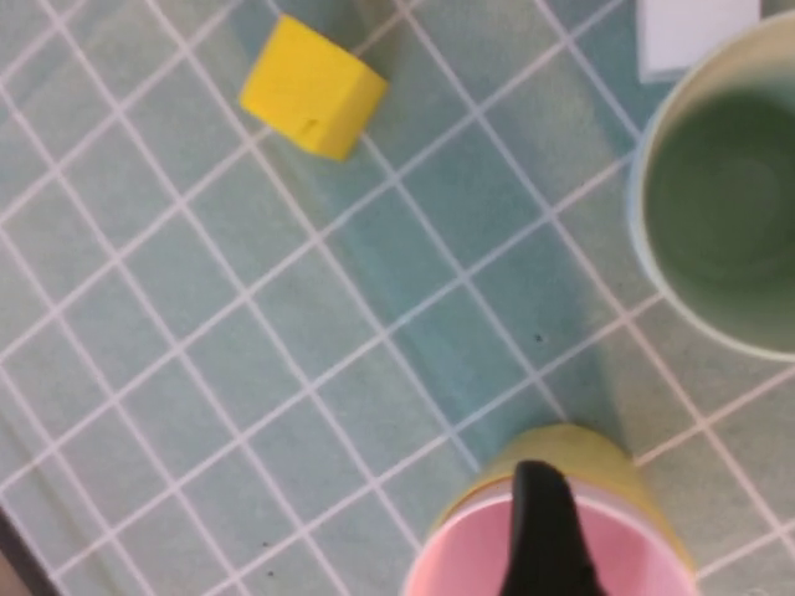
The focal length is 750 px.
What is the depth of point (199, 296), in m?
0.32
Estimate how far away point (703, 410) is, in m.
0.29
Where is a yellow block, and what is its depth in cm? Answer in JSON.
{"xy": [316, 93], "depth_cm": 26.3}
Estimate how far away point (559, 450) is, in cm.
24.4
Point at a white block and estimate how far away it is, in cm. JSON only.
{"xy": [680, 31], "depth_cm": 24.2}
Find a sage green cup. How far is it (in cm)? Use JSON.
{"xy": [713, 170], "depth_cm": 26.4}
